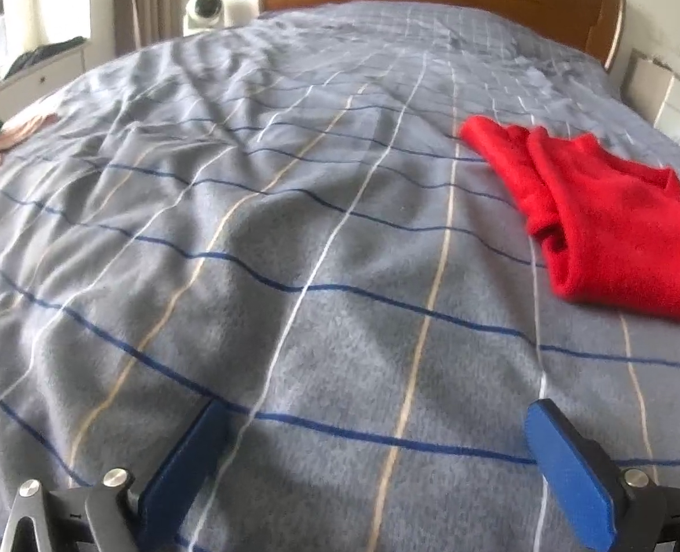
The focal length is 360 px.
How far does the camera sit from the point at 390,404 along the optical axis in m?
0.100

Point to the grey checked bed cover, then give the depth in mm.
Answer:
(321, 264), 141 mm

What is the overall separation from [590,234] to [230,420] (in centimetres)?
17.1

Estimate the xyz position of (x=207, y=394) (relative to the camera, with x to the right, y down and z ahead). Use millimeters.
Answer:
(-41, 35, 100)

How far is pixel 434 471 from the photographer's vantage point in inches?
3.38

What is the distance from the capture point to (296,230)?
15.4 centimetres

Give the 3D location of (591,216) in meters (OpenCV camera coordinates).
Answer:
(0.132, -0.034, 0.154)

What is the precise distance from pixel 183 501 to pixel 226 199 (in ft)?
0.450

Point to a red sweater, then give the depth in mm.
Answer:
[639,228], 154 mm

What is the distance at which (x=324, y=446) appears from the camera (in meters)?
0.092

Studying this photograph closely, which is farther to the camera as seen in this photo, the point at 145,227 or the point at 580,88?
the point at 580,88

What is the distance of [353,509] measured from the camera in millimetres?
79

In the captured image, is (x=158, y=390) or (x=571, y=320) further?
(x=571, y=320)

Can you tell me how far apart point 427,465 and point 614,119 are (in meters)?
0.815

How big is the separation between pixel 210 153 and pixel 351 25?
3.628 feet

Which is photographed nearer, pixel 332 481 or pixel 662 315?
pixel 332 481

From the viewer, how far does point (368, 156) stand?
217 mm

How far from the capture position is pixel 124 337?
11.1 cm

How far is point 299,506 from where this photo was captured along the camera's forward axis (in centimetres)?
8.0
